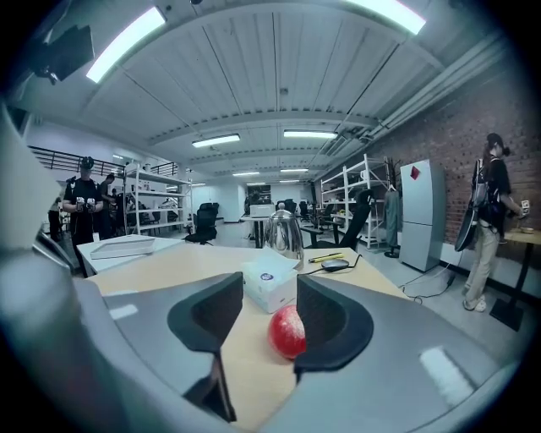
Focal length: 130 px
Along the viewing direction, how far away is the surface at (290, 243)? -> 0.41 m
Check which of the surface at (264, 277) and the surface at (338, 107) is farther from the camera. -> the surface at (338, 107)
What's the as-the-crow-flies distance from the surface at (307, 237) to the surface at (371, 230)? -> 1.76 m
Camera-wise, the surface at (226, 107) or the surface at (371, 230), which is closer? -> the surface at (226, 107)
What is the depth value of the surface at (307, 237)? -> 3.67 m
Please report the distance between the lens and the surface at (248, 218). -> 2.51 m
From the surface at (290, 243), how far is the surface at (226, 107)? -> 2.76 m
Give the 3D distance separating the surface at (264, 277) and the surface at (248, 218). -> 2.30 m
